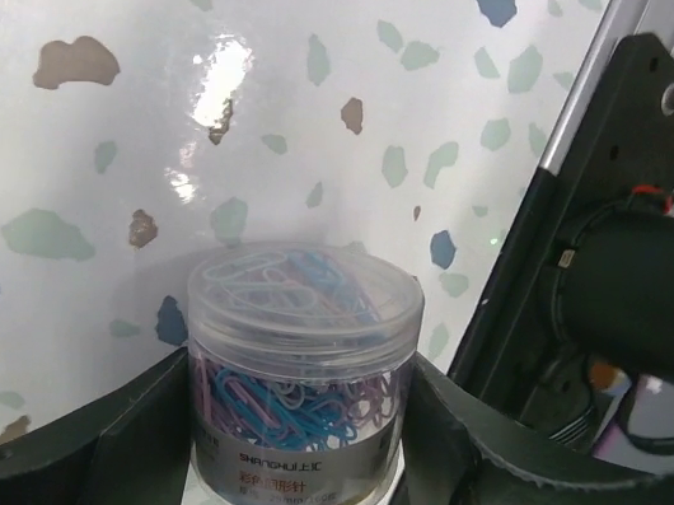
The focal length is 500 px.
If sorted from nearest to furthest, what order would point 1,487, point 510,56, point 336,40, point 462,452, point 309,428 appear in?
point 1,487
point 462,452
point 309,428
point 336,40
point 510,56

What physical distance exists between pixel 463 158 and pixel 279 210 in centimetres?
7.7

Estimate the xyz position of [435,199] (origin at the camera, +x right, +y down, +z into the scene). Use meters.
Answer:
(0.036, -0.020, 0.186)

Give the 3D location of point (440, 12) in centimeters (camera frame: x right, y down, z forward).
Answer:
(3.5, -8.0, 17.0)

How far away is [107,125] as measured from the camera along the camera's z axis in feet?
0.414

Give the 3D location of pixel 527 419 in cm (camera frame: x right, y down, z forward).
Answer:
(8.6, 7.5, 22.2)

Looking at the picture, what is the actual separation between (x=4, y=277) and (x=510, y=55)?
0.182m

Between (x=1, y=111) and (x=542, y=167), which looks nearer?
(x=1, y=111)

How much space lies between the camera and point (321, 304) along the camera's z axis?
0.117 meters

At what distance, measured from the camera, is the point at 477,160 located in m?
0.192

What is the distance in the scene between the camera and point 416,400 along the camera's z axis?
4.33 inches

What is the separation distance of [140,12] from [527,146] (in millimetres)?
150

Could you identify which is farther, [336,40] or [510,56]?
[510,56]

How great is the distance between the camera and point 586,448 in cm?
26.9

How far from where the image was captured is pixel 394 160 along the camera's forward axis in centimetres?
17.3

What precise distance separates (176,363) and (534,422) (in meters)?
0.174

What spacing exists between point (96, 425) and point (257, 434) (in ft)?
0.115

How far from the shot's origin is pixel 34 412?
13.1 cm

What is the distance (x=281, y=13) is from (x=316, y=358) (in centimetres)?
9.9

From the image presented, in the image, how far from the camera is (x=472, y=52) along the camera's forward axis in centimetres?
18.0

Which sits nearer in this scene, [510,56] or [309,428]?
[309,428]

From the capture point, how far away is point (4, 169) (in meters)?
0.117

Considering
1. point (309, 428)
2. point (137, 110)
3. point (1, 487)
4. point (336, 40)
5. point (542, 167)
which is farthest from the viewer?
point (542, 167)
